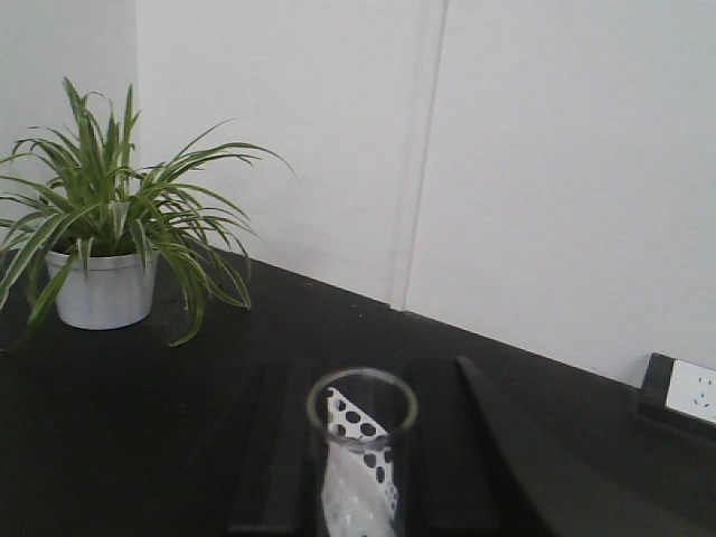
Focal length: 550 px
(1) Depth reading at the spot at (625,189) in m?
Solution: Approximately 0.841m.
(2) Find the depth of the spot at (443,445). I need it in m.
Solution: Approximately 0.088m.
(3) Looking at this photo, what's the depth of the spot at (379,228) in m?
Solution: Approximately 1.073m.
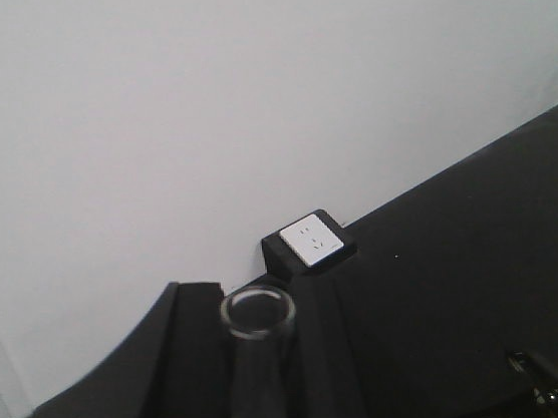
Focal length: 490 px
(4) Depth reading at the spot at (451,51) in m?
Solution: Approximately 1.095m.
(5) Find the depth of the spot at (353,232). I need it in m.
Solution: Approximately 0.988m.
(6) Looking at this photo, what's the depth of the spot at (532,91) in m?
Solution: Approximately 1.342m.
